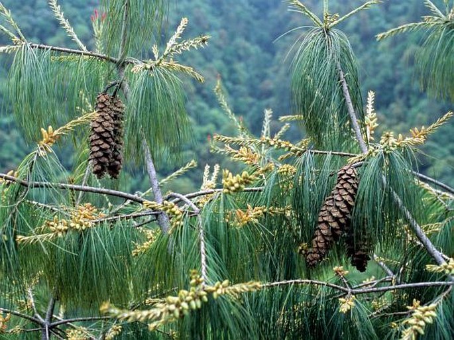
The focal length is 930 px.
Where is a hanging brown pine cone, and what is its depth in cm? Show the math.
Pixel: (333, 215)
Edges: (312, 266), (353, 168)
Span in the image = √((353 − 312)² + (266 − 168)²) = 106 px
True span ≈ 17.0 cm
Distance from the camera = focal length × true span ÷ span in the image = 930 × 17.0 ÷ 106 = 149.2 cm
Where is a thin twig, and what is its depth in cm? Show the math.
Pixel: (76, 52)
Edges: (28, 44), (133, 62)
Span in the image = √((133 − 28)² + (62 − 44)²) = 107 px
True span ≈ 20.4 cm
Distance from the camera = focal length × true span ÷ span in the image = 930 × 20.4 ÷ 107 = 177.3 cm
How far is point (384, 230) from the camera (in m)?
1.538
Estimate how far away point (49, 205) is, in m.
1.548
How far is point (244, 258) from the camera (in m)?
1.444
